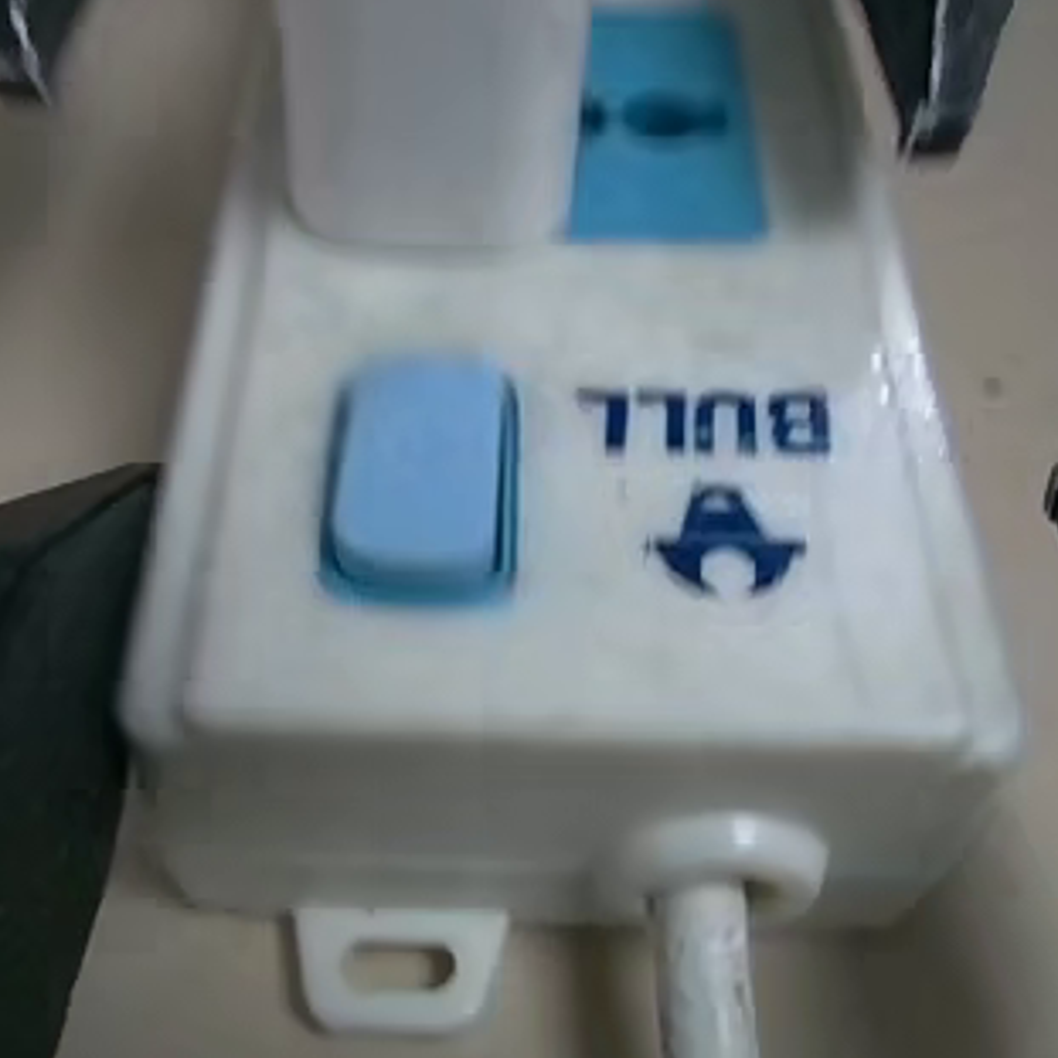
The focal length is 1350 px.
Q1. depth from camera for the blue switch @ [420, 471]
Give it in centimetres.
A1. 8.9 centimetres

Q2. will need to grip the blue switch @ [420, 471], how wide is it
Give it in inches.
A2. 0.5 inches

